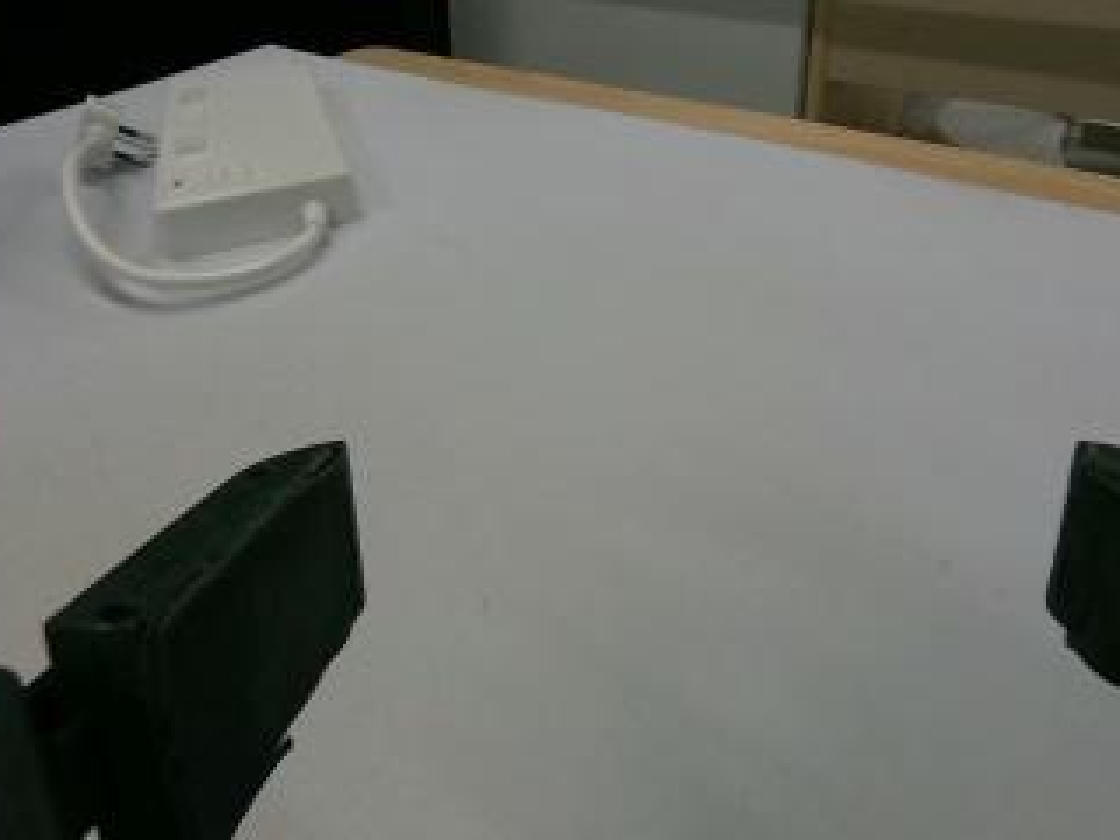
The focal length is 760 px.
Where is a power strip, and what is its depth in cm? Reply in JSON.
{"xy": [253, 162], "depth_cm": 36.4}
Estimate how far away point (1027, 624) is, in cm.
18.2
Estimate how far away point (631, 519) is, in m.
0.21
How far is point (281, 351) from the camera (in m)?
0.29
